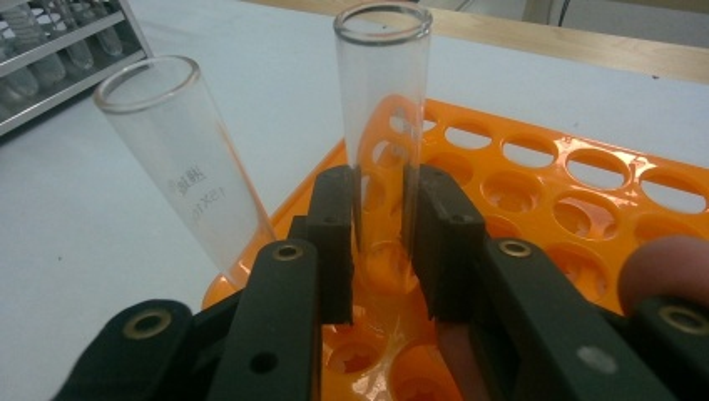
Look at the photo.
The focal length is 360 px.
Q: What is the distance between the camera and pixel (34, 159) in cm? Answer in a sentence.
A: It's about 22.7 cm away.
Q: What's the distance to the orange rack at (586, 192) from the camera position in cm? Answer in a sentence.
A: The camera is 11.7 cm from the orange rack at (586, 192).
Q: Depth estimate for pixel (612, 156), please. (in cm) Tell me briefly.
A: Around 12.7 cm.
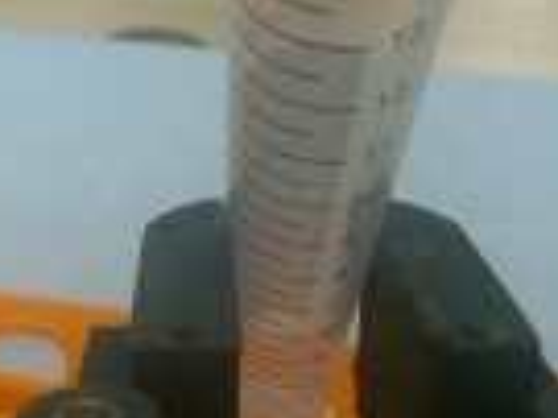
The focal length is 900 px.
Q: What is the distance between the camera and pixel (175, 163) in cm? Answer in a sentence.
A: It's about 26.1 cm away.
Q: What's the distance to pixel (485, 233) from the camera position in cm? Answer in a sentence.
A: The camera is 23.8 cm from pixel (485, 233).
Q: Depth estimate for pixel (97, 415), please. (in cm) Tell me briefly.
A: Around 7.2 cm.
